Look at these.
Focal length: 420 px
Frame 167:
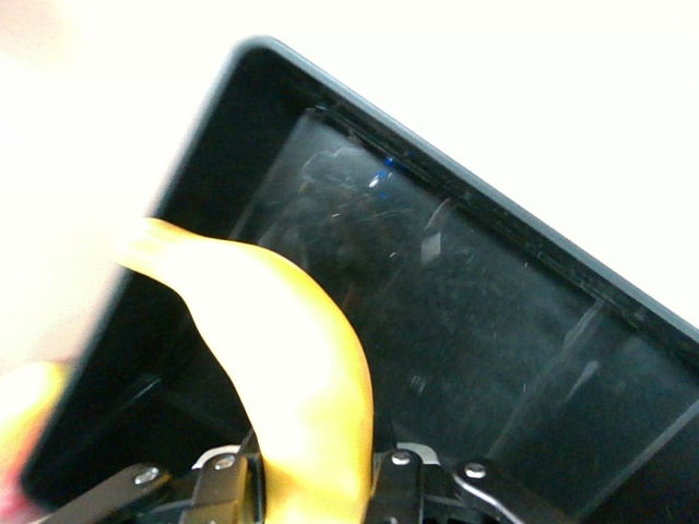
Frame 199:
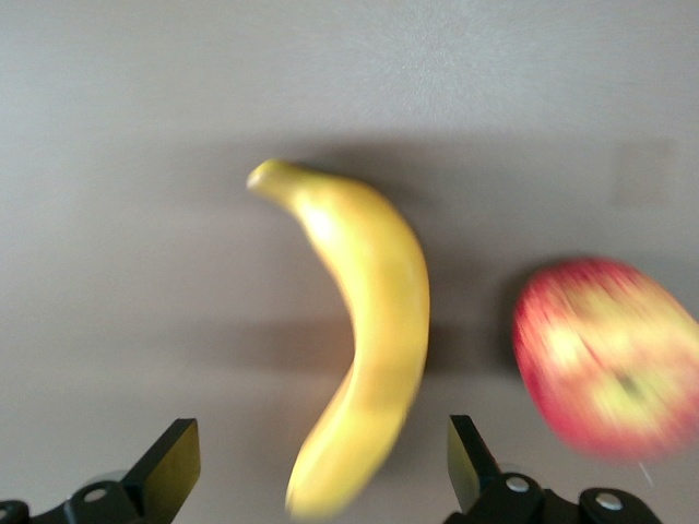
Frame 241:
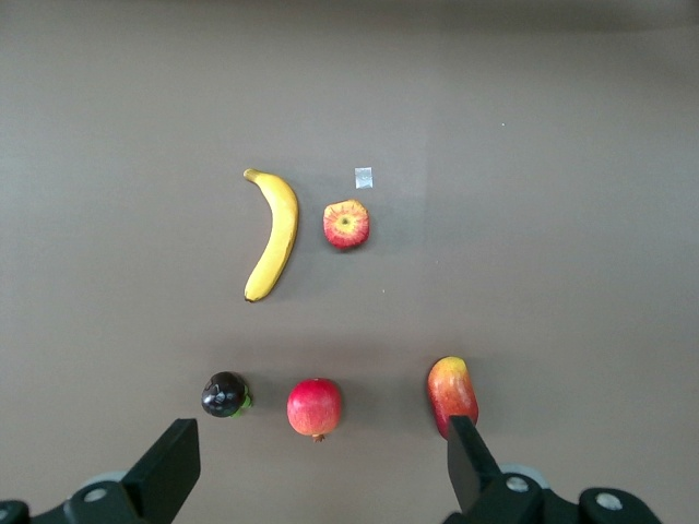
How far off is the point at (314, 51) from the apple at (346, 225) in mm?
264
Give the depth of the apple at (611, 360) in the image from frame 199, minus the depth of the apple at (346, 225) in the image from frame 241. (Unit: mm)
-414
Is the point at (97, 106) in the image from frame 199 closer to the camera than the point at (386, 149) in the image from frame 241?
Yep
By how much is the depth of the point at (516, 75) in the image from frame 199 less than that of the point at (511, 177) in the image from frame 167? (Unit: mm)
64
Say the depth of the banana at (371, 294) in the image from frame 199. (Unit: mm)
178
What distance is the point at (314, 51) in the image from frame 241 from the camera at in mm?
607
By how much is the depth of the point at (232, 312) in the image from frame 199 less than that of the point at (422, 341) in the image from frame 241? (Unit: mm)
408
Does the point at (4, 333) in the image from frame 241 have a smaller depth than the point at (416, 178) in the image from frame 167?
Nope
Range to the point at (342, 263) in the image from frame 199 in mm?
183
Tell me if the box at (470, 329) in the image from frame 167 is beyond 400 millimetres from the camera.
Nope
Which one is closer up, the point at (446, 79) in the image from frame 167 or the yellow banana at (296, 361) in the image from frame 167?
yellow banana at (296, 361) in the image from frame 167
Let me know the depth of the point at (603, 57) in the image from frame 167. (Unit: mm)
218
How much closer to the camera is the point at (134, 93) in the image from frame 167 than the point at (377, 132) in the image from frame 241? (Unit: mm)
368
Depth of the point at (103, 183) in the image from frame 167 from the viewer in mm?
261
